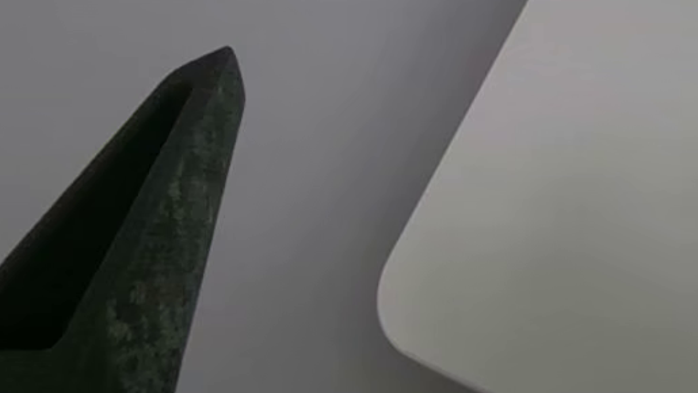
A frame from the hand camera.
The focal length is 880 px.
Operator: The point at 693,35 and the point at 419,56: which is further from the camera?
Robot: the point at 419,56
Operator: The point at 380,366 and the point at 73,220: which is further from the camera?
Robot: the point at 380,366
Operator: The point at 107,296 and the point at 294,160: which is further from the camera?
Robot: the point at 294,160
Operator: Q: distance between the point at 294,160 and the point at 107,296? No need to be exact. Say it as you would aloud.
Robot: twenty-nine centimetres
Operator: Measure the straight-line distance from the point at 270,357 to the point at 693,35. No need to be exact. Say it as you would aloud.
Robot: twenty-one centimetres
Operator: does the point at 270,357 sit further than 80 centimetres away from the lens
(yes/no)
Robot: no
